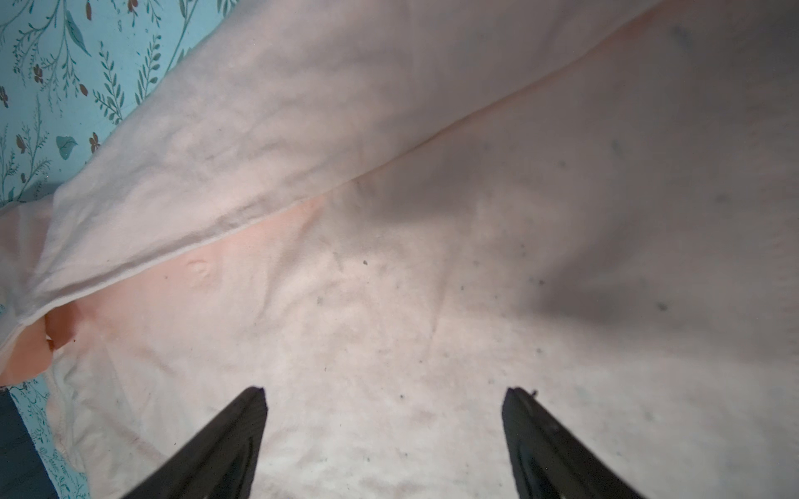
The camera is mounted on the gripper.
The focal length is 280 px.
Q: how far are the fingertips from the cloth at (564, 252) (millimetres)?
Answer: I'd put it at 85 millimetres.
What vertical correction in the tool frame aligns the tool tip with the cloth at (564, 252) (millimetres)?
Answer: Go 36 millimetres up.
